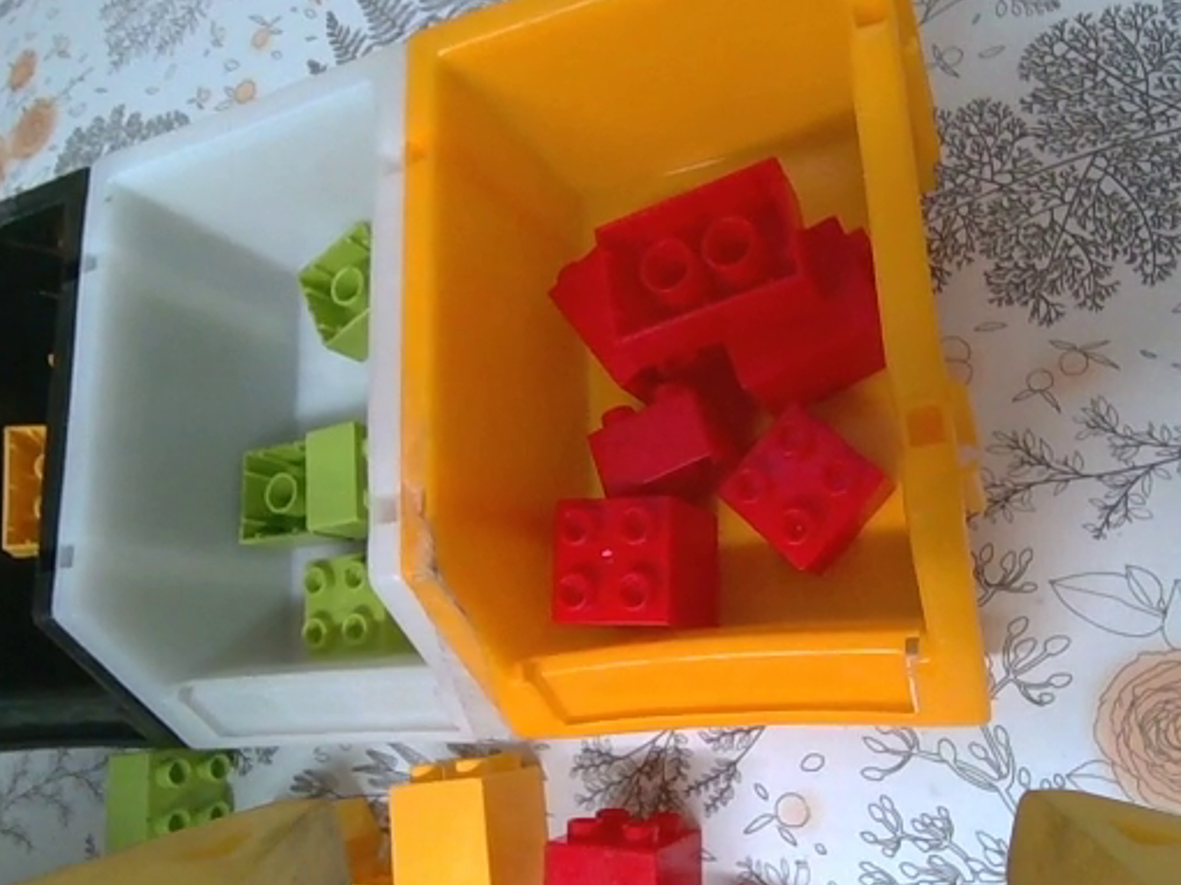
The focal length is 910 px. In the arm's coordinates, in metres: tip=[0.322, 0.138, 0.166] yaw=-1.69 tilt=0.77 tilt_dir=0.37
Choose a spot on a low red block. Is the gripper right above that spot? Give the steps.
Low red block: at (621, 881)
Where the gripper would land: (918, 750)
Offset right in the picture ~ -0.068 m
Offset up in the picture ~ -0.029 m
Picture right, in the arm's axes = (cos(yaw), sin(yaw)) = (cos(-1.69), sin(-1.69)) = (-0.119, -0.993)
Picture up, in the arm's axes = (-sin(yaw), cos(yaw)) = (0.993, -0.119)
Move = offset right * picture right + offset up * picture up = -0.068 * (-0.119, -0.993) + (-0.029) * (0.993, -0.119) = (-0.021, 0.071) m
New position = tip + move = (0.322, 0.138) + (-0.021, 0.071) = (0.301, 0.209) m
Length of the move = sqrt((-0.021)**2 + 0.071**2) = 0.074 m
Lined up (within 0.02 m)? 0.074 >= 0.02, so no
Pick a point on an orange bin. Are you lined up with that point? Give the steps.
Orange bin: at (570, 105)
Where the gripper would land: (918, 750)
Offset right in the picture ~ -0.069 m
Offset up in the picture ~ 0.169 m
Picture right, in the arm's axes = (cos(yaw), sin(yaw)) = (cos(-1.69), sin(-1.69)) = (-0.119, -0.993)
Picture up, in the arm's axes = (-sin(yaw), cos(yaw)) = (0.993, -0.119)
Move = offset right * picture right + offset up * picture up = -0.069 * (-0.119, -0.993) + 0.169 * (0.993, -0.119) = (0.176, 0.048) m
New position = tip + move = (0.322, 0.138) + (0.176, 0.048) = (0.498, 0.186) m
Length of the move = sqrt(0.176**2 + 0.048**2) = 0.182 m
Lined up (within 0.02 m)? 0.182 >= 0.02, so no
